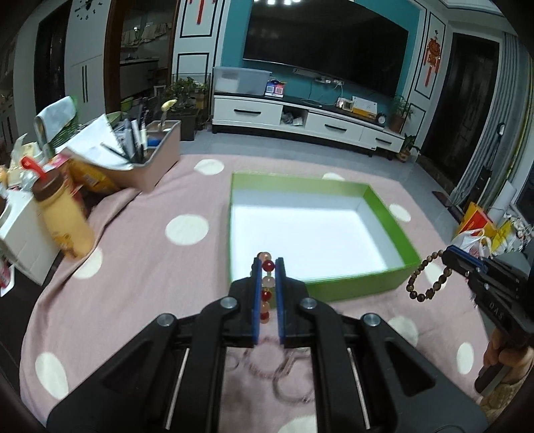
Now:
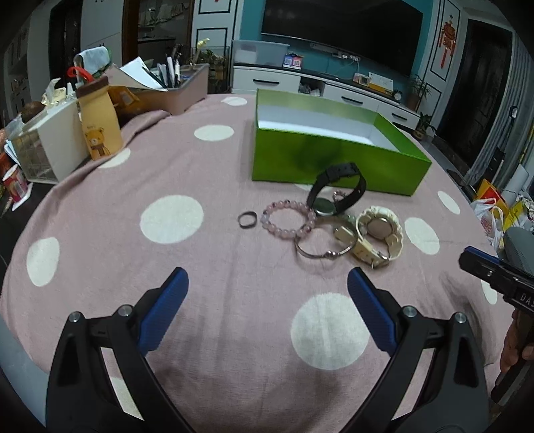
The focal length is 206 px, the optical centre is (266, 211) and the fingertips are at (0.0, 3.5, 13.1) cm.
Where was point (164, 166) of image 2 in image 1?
[139, 284]
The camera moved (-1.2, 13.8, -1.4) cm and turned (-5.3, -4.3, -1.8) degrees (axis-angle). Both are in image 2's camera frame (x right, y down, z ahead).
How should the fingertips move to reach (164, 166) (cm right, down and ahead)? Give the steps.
In image 1: (139, 284)
Lens distortion: too large to triangulate
Depth ≈ 26.3 cm
Right of the camera ≈ -14.7 cm
Down from the camera ≈ -6.4 cm
From the fingertips = (right, down, depth) - fingertips = (-14.7, -6.4, 26.3) - (0.0, 3.5, 13.1) = (-14.7, -9.9, 13.2) cm
Would closing now pinch that exact spot? no
